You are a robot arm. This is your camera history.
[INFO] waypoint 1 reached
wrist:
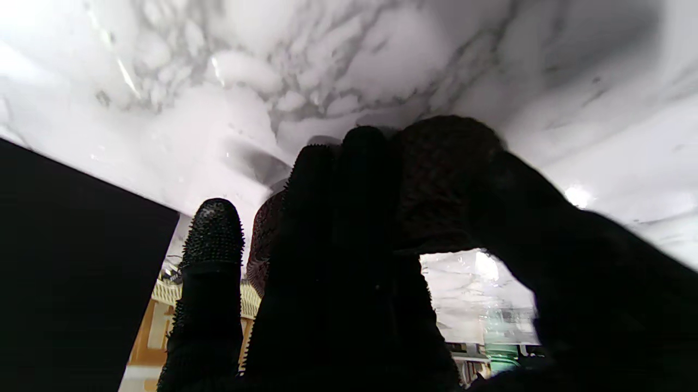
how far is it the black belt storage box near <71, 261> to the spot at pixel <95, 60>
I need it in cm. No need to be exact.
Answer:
10 cm
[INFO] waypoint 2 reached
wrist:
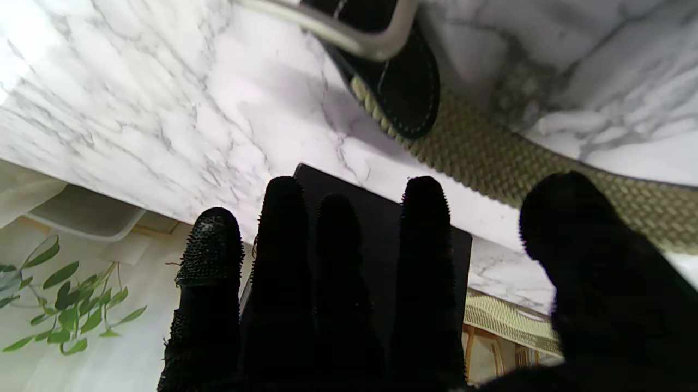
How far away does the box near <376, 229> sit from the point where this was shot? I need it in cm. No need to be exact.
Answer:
20 cm
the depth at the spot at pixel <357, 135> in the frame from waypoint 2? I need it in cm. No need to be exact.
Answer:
16 cm
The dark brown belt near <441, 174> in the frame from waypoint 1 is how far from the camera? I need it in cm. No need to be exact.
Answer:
9 cm
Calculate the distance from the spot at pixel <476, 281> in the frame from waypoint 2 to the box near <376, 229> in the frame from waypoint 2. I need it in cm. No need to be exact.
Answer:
21 cm
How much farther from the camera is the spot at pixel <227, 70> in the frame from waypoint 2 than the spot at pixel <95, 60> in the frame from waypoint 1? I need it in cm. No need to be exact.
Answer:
5 cm
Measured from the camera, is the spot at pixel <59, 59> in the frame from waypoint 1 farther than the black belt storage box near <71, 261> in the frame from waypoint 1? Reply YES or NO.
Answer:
NO
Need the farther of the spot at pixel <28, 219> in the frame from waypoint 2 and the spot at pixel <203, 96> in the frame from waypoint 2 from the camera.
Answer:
The spot at pixel <28, 219> in the frame from waypoint 2
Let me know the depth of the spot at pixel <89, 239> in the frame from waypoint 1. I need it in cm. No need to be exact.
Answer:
15 cm
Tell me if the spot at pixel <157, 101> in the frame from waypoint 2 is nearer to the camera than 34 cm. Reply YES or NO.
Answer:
YES
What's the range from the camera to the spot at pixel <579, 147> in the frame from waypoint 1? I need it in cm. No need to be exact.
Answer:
11 cm
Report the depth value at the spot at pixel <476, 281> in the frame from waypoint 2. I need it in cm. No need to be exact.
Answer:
34 cm
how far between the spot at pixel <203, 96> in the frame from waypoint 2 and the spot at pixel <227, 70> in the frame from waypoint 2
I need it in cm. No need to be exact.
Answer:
3 cm
